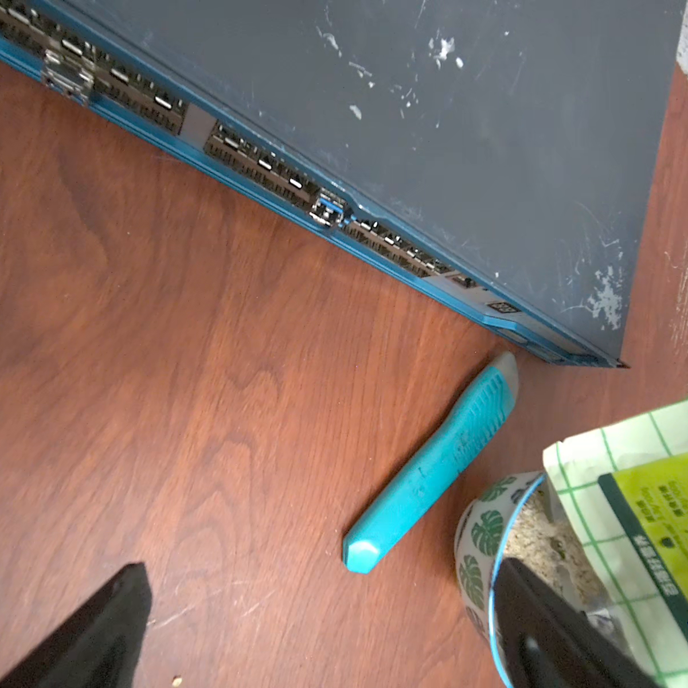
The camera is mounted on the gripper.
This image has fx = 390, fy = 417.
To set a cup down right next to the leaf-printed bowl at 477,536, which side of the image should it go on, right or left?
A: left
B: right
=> B
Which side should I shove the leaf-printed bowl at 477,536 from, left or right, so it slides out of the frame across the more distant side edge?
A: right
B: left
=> A
